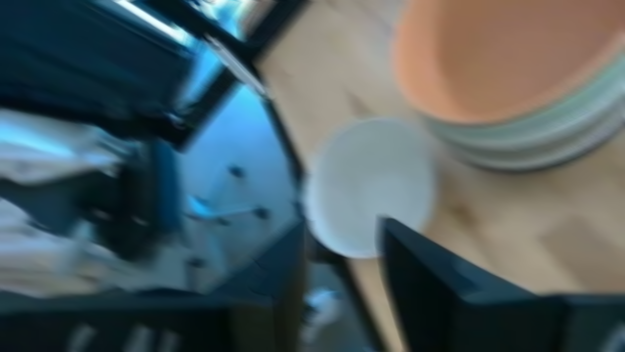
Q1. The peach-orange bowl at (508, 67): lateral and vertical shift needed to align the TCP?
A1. 145 mm to the right, 48 mm up

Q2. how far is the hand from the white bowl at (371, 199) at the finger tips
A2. roughly 292 mm

